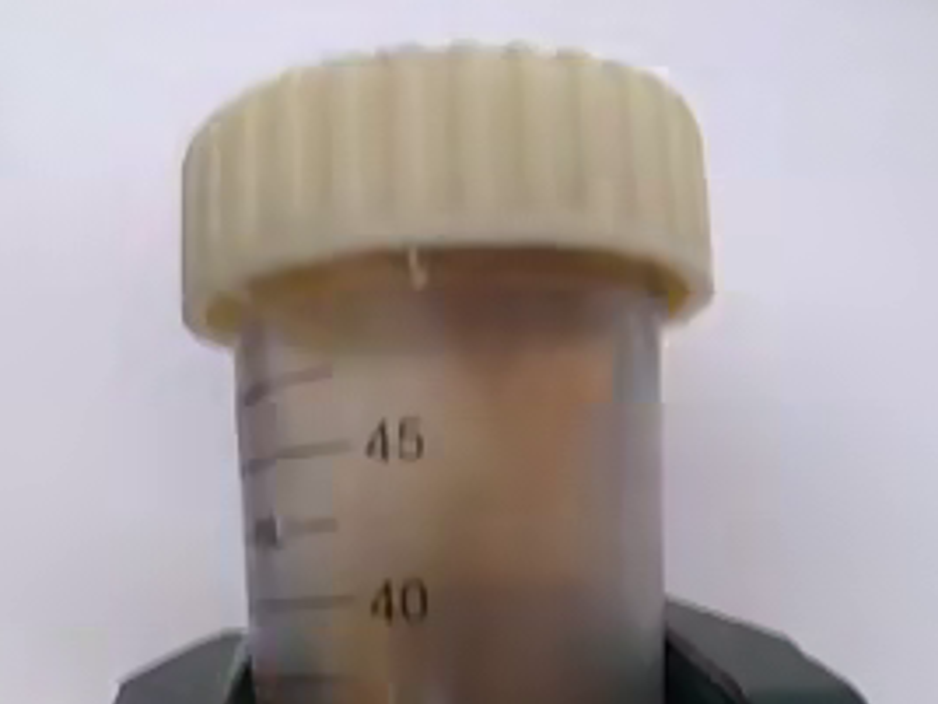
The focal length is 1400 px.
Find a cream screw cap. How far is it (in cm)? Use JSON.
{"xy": [491, 148], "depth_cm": 7.8}
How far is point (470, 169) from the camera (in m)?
0.077
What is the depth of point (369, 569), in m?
0.080
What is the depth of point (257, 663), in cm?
8.7
